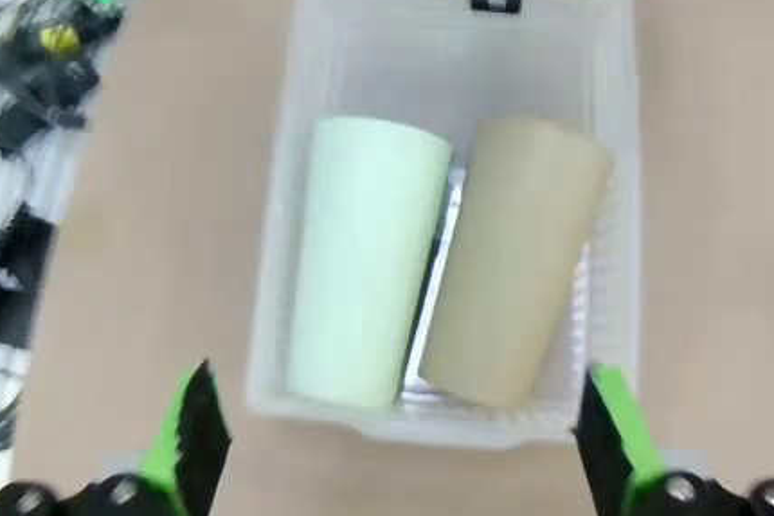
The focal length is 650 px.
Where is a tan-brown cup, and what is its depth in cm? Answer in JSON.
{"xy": [537, 171], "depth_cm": 33.6}
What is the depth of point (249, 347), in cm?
41.7
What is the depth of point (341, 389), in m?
0.337
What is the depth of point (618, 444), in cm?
11.4
